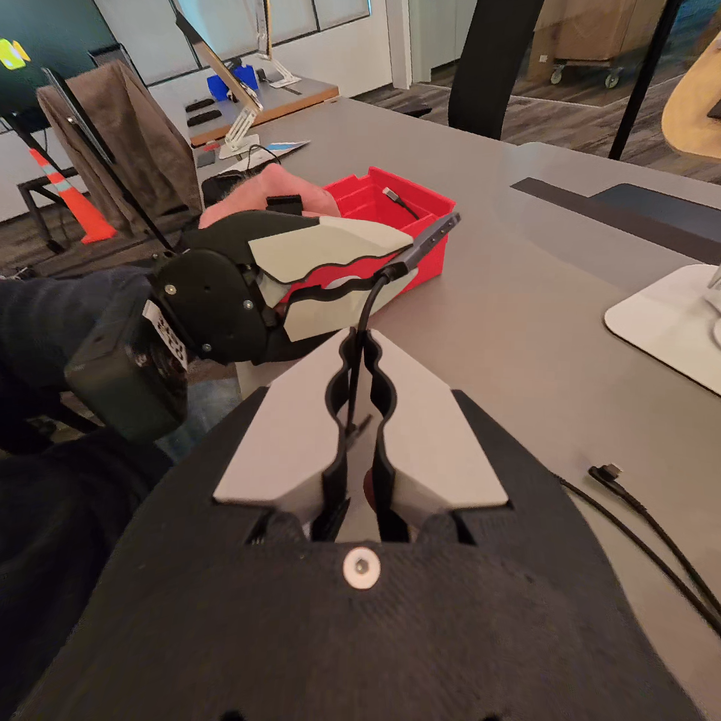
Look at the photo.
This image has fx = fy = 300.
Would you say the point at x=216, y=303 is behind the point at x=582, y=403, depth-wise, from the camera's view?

no

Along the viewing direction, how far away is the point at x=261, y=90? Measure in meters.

around 1.83 m

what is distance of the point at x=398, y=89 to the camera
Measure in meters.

around 4.34 m

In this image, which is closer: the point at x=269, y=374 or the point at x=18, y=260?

the point at x=269, y=374

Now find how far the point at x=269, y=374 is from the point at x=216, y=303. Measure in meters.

around 0.22 m

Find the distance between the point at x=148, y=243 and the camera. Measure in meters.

around 2.62 m

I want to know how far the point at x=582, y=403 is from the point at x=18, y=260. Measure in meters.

around 4.54 m

